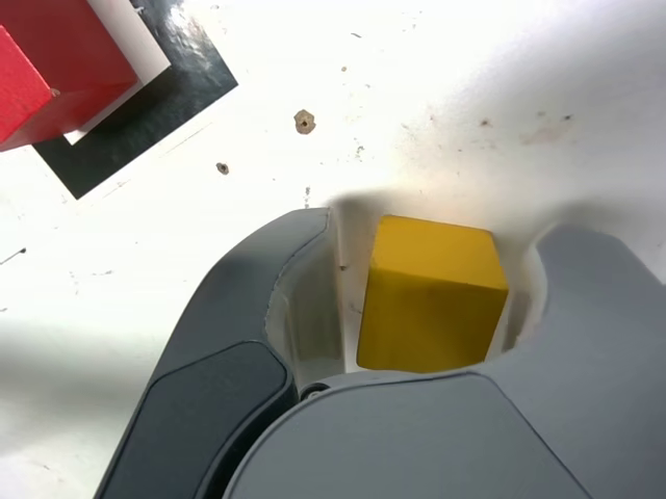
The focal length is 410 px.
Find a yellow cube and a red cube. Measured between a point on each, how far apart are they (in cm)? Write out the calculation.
Yellow cube: pixel (432, 296), depth ~ 11.6 cm
Red cube: pixel (52, 73), depth ~ 11.7 cm
Offset across the image ~ 12.7 cm
Depth offset = 11.7 - 11.6 = 0.1 cm
Total distance = sqrt(offset across the image**2 + depth offset**2) = sqrt(12.7**2 + 0.1**2) = 12.7 cm
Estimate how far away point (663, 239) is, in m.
0.14
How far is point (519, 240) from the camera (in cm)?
14.8
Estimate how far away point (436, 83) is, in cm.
13.0
